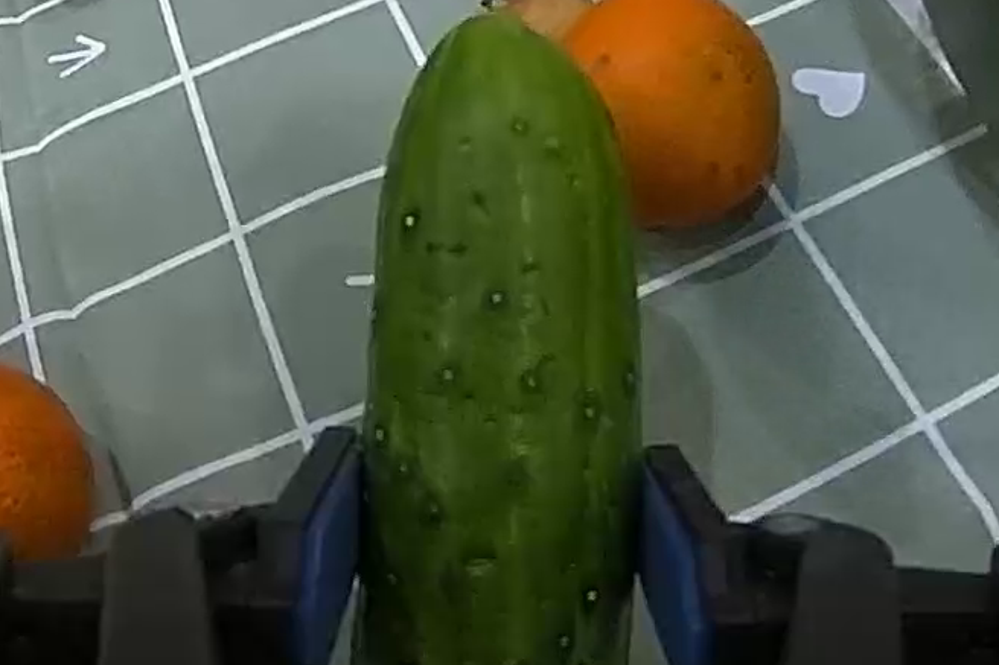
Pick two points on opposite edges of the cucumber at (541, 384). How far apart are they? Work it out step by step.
Real span ≈ 3.2 cm
Endpoints: (371, 374), (638, 390)
Span in pixels = √((638 − 371)² + (390 − 374)²) = 267 px
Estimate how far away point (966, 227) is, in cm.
20.6
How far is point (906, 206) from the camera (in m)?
0.21
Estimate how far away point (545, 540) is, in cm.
12.0
